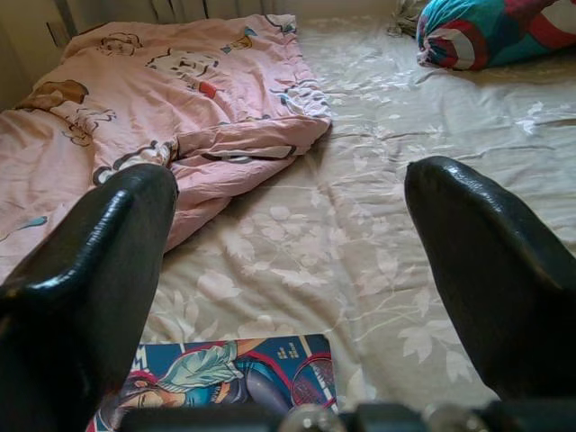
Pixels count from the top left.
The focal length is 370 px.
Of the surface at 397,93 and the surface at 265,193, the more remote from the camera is the surface at 397,93.
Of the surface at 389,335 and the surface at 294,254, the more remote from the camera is the surface at 294,254.
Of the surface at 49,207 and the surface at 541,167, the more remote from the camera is the surface at 541,167.
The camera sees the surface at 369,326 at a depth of 27.7 centimetres.
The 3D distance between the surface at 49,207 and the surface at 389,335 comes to 35.2 centimetres.
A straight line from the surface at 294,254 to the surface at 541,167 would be 33.5 centimetres long.
